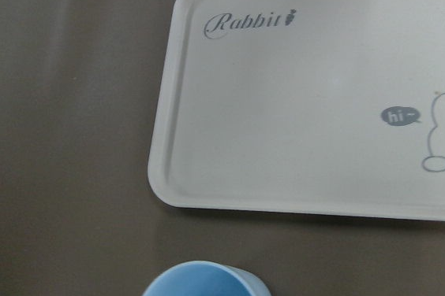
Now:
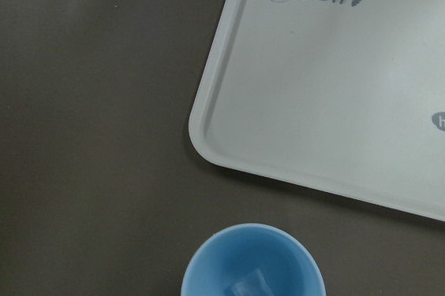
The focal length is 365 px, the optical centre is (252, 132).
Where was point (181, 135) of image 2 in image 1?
[147, 185]
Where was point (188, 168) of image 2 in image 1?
[157, 214]
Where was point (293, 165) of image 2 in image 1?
[254, 191]
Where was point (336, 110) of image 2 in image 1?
[286, 128]
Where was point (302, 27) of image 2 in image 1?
[242, 56]
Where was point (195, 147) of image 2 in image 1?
[157, 194]
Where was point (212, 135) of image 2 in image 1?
[174, 177]
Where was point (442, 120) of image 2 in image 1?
[392, 116]
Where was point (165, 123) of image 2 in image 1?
[131, 175]
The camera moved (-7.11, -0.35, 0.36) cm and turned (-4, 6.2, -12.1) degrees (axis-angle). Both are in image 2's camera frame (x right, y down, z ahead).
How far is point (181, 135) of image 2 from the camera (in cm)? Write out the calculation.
Same point in image 1: (147, 185)
Lens distortion: small
Without the rotation = (147, 185) rotated by (4, -6.2, 12.1) degrees = (97, 133)
Parallax in x = 97 - 181 = -84 px
Pixels from centre = 97 - 252 = -155 px
Depth = (focal length × move right - pixels from centre × move ahead) / parallax = (365 × (-7.11) - (-155) × 0.36) / (-84) = (-2595.15 - (-55.8)) / (-84) = -2539.35 / (-84) = 30.2 cm
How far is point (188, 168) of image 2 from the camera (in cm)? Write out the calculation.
Same point in image 1: (157, 214)
Lens distortion: small
Without the rotation = (157, 214) rotated by (4, -6.2, 12.1) degrees = (102, 164)
Parallax in x = 102 - 188 = -86 px
Pixels from centre = 102 - 252 = -150 px
Depth = (focal length × move right - pixels from centre × move ahead) / parallax = (365 × (-7.11) - (-150) × 0.36) / (-86) = (-2595.15 - (-54)) / (-86) = -2541.15 / (-86) = 29.5 cm
